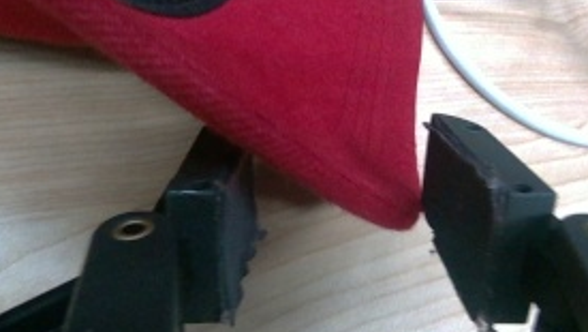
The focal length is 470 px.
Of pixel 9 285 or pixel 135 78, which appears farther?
pixel 135 78

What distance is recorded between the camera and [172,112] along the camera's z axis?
147 millimetres

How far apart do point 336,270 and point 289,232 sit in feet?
0.059

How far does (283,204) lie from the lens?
5.69 inches

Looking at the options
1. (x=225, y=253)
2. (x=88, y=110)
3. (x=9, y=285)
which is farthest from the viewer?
(x=88, y=110)

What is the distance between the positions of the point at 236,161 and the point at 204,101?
1.2 cm

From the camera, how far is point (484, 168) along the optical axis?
80 millimetres

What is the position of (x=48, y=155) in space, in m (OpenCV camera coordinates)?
(-0.071, -0.003, 0.134)

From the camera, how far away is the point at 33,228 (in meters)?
0.127

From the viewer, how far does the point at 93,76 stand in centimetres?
14.5

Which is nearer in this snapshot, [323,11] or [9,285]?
[9,285]

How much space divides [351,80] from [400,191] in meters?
0.048

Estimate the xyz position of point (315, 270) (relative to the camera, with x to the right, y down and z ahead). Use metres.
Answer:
(0.006, 0.031, 0.139)

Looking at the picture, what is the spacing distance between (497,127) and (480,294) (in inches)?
4.27

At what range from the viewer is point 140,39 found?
82mm

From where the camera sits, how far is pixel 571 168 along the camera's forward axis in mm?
174

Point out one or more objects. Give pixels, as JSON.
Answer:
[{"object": "baseball cap", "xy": [272, 18]}]

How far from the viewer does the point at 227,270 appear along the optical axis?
0.080 m
